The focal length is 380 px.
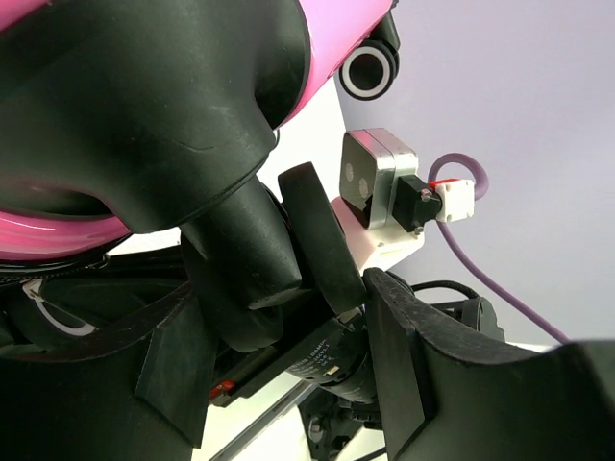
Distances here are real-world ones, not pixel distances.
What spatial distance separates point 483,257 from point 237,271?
673 millimetres

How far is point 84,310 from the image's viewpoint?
0.550 ft

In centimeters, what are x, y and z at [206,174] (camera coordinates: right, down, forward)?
(-2.5, -1.5, 8.9)

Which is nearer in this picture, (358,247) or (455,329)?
(455,329)

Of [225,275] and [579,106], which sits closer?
[225,275]

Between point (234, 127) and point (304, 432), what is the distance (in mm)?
451

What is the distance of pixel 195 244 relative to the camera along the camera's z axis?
0.112m

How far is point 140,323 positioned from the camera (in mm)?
91

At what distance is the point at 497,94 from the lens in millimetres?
640

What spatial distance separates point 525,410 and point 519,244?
2.354ft

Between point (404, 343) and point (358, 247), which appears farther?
point (358, 247)

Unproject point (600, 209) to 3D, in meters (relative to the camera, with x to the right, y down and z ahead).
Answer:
(0.456, -0.041, 0.585)

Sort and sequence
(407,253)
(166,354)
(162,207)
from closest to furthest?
(166,354) → (162,207) → (407,253)

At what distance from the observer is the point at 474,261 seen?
2.298 feet

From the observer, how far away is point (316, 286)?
12.8 centimetres

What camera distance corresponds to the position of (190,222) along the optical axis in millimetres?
105

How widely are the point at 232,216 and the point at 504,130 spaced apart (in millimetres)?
669

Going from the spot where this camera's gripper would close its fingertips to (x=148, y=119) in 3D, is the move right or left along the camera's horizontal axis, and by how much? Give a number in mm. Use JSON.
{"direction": "left", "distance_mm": 28}

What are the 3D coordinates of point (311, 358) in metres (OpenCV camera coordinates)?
(0.001, 0.065, 0.199)

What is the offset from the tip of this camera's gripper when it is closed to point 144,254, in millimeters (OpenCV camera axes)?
(-74, -8, 30)

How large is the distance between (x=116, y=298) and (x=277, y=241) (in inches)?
3.80

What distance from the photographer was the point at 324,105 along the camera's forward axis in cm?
68.0

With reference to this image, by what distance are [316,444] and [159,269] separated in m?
0.383

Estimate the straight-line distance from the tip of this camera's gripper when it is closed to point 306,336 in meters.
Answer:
0.049

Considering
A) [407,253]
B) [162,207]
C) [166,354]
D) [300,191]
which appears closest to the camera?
[166,354]

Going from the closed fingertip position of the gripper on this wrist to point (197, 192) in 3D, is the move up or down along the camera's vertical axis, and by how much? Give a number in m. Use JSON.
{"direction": "up", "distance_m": 0.027}

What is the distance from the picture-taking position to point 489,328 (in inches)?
8.90
